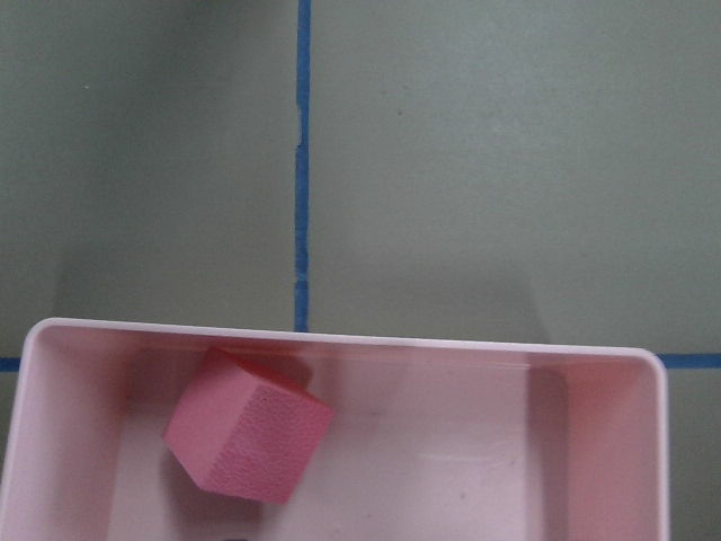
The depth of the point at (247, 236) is 15.2 inches.
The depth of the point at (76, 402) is 12.2 inches.
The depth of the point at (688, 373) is 14.2 inches.
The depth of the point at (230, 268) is 15.0 inches.
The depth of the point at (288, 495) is 11.6 inches.
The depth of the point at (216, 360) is 12.8 inches.
